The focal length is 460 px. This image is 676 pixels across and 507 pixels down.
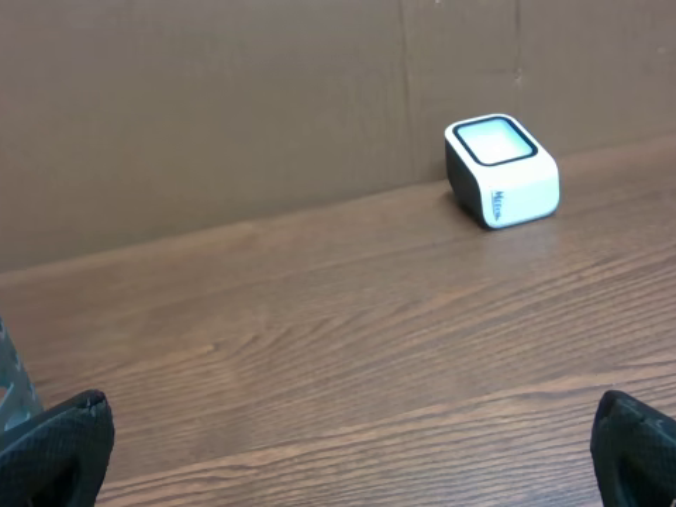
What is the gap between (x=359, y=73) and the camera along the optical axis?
1.830 ft

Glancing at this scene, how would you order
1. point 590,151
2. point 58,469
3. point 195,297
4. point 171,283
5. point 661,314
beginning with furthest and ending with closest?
1. point 590,151
2. point 171,283
3. point 195,297
4. point 661,314
5. point 58,469

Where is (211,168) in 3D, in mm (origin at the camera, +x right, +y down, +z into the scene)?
(-163, -110, 594)

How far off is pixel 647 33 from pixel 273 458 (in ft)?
2.161

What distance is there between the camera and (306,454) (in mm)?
287

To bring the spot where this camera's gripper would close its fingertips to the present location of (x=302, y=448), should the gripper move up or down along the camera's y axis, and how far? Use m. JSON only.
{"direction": "down", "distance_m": 0.091}

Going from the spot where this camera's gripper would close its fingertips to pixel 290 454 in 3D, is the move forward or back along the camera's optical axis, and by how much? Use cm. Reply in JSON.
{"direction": "forward", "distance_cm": 19.4}

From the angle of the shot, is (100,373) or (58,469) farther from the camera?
(100,373)

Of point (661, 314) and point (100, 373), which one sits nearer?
point (661, 314)

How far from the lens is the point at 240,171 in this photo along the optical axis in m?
0.600

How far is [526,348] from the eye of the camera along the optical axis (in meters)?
0.331

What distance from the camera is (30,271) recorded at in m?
0.606

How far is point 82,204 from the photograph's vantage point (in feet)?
1.971

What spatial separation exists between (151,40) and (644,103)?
63.7 centimetres

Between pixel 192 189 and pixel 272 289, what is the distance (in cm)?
22.6

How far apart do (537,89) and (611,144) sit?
0.146m

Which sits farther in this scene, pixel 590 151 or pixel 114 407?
pixel 590 151

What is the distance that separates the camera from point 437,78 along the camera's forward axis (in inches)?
22.44

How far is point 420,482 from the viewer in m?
0.258

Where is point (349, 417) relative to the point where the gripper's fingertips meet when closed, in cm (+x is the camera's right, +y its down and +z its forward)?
(0.8, 7.6, 21.1)

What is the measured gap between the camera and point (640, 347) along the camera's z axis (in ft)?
1.029

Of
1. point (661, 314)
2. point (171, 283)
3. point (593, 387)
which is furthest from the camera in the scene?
point (171, 283)

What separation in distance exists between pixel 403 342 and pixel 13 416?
0.255 metres

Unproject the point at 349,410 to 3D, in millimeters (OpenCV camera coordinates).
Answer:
(8, 107, 311)

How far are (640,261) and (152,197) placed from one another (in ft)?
1.827

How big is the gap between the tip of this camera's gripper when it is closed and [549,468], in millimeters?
213

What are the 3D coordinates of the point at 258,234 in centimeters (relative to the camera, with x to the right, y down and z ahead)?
(-10.0, -2.4, 57.6)
